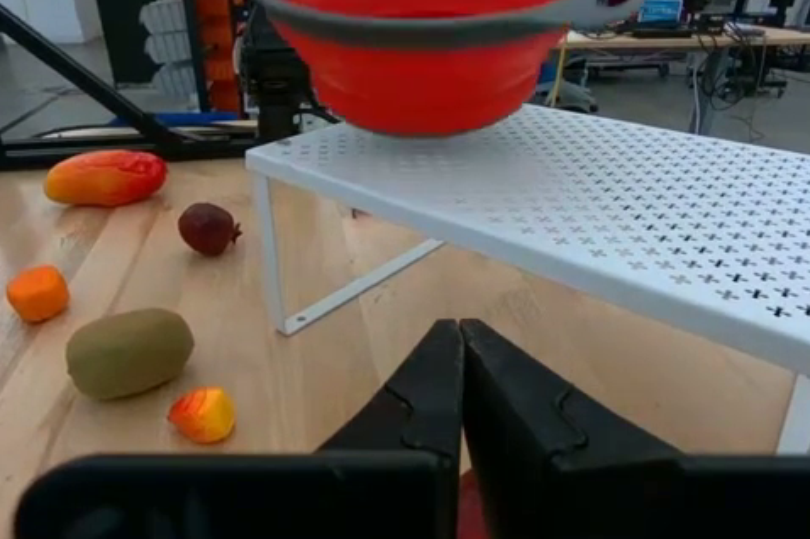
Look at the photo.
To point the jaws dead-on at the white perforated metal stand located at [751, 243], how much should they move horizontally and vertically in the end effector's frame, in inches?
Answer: 5.2 inches right / 0.8 inches down.
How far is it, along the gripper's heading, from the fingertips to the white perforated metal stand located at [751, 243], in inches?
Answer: Approximately 4.5 inches.
